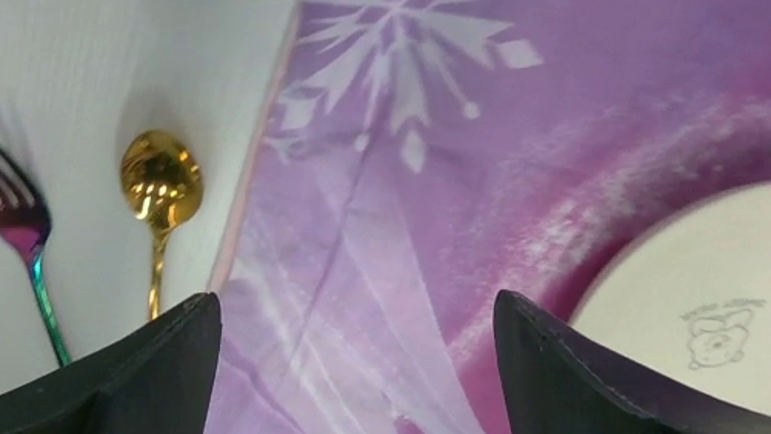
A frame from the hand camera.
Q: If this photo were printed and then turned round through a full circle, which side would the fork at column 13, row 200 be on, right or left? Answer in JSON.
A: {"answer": "left"}
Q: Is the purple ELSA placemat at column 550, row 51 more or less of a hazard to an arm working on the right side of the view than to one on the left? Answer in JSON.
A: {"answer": "more"}
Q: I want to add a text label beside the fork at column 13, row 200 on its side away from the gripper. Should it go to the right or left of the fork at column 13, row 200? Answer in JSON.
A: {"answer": "left"}
